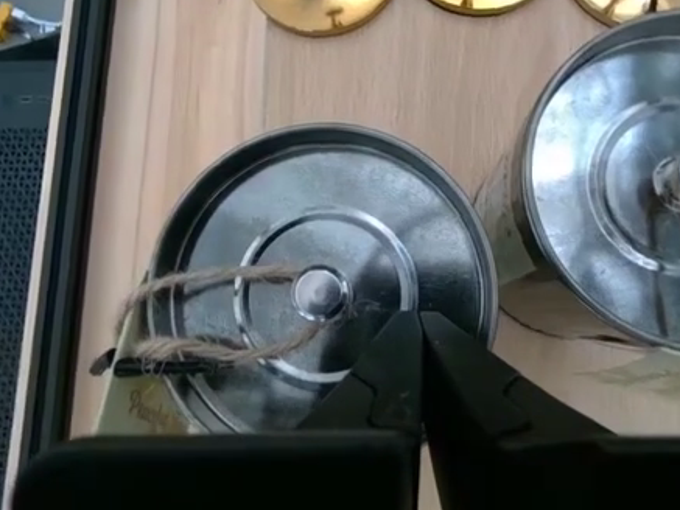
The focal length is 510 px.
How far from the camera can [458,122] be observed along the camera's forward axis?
199 millimetres

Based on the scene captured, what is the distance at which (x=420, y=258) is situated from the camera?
0.122m

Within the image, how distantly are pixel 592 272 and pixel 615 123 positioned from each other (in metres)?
0.035

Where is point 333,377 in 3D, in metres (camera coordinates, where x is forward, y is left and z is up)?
(0.118, 0.001, -0.028)

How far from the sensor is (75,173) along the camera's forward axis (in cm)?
36.1

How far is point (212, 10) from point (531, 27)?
26.6 cm

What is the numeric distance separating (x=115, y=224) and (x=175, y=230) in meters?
0.269

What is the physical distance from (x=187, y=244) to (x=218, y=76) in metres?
0.281

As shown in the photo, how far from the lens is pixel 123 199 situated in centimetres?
37.0

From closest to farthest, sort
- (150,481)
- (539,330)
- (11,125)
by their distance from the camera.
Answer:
(150,481)
(539,330)
(11,125)

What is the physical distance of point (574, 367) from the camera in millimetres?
182

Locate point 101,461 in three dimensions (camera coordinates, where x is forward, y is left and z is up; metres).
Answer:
(0.036, 0.016, -0.014)

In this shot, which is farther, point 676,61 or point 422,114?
point 422,114

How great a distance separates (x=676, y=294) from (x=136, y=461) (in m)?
0.107

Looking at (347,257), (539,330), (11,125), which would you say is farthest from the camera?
(11,125)

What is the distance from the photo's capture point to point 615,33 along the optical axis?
0.353ft

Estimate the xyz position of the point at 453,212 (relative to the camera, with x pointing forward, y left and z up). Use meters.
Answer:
(0.123, -0.028, 0.011)

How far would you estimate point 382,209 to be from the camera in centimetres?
12.5

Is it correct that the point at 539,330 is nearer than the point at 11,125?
Yes

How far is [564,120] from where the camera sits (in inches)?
4.40

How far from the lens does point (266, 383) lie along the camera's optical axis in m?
0.119

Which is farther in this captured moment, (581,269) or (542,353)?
(542,353)
